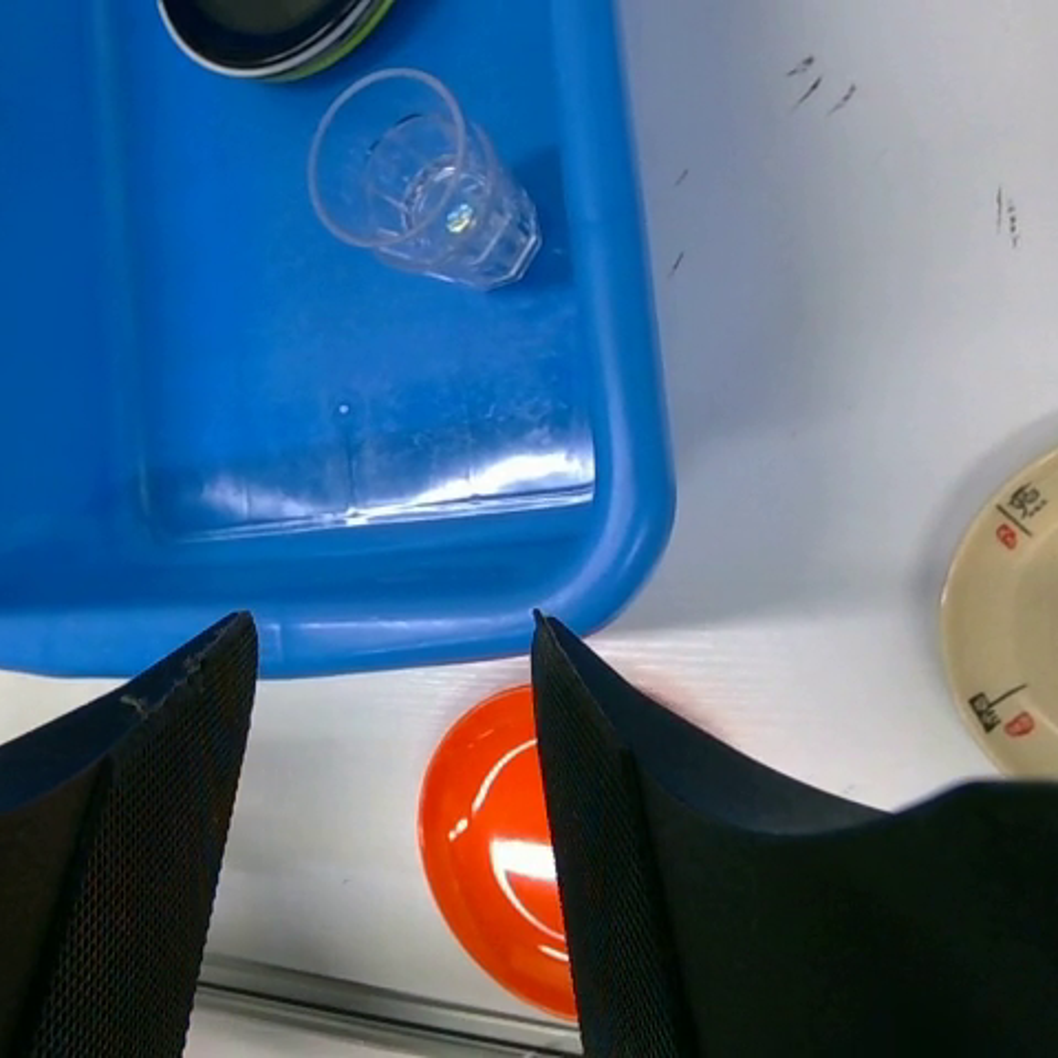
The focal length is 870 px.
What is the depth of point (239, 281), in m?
0.477
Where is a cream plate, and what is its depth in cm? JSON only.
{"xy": [1030, 578], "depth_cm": 30.4}
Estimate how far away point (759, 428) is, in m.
0.353
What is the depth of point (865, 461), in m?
0.335
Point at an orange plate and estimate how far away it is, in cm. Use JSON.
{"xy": [486, 847], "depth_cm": 40.8}
